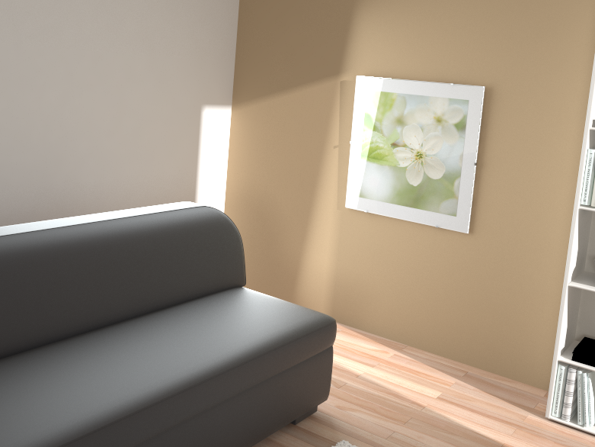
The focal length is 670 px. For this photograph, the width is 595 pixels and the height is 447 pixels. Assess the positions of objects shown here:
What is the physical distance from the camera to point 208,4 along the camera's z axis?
4.27 metres

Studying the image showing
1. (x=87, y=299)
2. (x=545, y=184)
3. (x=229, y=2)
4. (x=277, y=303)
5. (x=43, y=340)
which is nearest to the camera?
(x=43, y=340)

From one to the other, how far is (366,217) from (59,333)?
206 cm

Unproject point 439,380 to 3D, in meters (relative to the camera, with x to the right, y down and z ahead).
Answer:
(0.76, 0.83, 3.62)

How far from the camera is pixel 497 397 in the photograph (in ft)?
11.4

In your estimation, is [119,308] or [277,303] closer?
[119,308]

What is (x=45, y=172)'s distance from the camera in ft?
11.8

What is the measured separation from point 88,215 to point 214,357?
36.0 inches

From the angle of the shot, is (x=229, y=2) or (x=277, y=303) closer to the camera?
(x=277, y=303)

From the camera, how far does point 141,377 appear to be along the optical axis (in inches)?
92.1

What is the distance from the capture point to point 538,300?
11.6 ft

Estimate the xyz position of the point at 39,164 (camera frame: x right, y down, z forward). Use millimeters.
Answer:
(-1346, -312, 3561)

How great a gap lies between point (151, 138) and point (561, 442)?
278 centimetres

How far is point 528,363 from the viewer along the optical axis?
3621 millimetres

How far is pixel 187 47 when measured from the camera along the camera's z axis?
4.20m

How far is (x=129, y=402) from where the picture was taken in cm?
219

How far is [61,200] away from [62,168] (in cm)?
18

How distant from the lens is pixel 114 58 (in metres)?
3.79

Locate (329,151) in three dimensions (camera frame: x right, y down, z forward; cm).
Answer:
(20, -45, 420)

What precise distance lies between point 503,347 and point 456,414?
0.61 m

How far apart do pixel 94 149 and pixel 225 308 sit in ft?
4.52

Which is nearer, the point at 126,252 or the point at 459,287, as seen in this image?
the point at 126,252

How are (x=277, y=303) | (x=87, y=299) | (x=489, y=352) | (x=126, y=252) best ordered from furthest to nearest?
1. (x=489, y=352)
2. (x=277, y=303)
3. (x=126, y=252)
4. (x=87, y=299)
